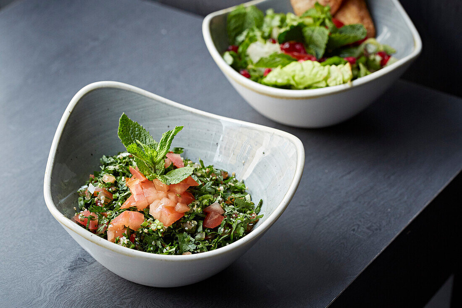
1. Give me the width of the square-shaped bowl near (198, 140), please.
I'd put it at 18.7 cm.
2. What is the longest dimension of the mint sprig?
Roughly 6.0 cm at its longest.
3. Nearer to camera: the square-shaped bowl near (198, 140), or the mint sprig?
It's the mint sprig.
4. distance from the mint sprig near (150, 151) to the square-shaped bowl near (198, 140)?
Roughly 8.0 cm in a straight line.
